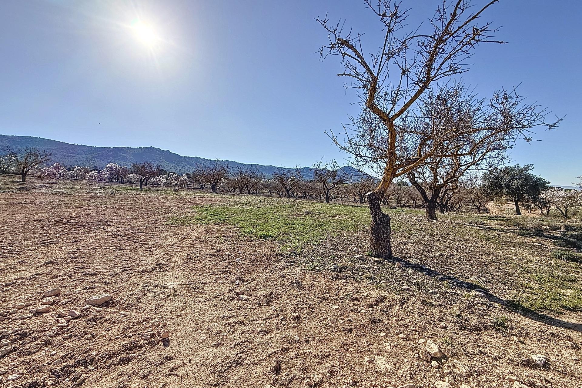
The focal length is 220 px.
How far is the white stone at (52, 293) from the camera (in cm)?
330.5
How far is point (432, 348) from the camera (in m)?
2.451
